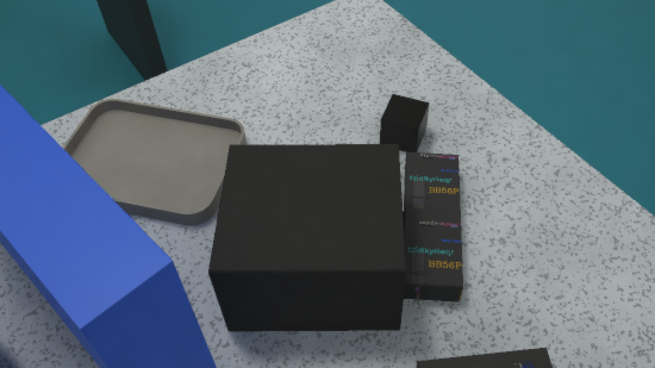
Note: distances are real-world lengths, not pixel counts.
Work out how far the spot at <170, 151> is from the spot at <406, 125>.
18 cm
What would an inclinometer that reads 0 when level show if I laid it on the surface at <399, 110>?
0 degrees
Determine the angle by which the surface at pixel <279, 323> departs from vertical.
0 degrees
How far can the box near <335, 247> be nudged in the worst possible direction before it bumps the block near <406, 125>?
5 cm
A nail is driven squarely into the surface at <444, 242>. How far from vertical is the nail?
0 degrees
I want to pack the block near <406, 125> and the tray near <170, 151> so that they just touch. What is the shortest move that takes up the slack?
10 cm
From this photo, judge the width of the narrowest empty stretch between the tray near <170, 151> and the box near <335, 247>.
2 cm
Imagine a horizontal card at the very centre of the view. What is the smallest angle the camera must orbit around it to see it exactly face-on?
39 degrees
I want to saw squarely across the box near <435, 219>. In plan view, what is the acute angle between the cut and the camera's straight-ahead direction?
84 degrees
